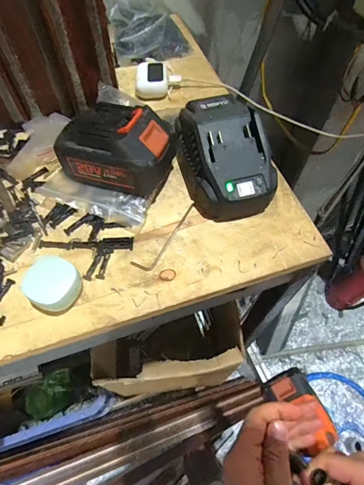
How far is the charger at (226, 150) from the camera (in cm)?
33.9
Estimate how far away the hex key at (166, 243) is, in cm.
32.6
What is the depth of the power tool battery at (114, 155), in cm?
32.9
